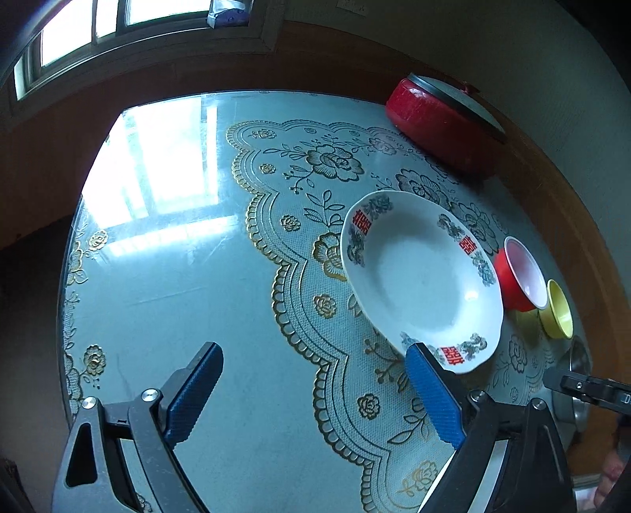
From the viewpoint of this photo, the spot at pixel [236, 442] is 13.8 centimeters away.
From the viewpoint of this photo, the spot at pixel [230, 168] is 27.0 centimeters away.
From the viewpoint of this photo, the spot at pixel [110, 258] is 17.7 centimeters away.
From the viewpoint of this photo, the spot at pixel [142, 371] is 14.3 centimeters away.
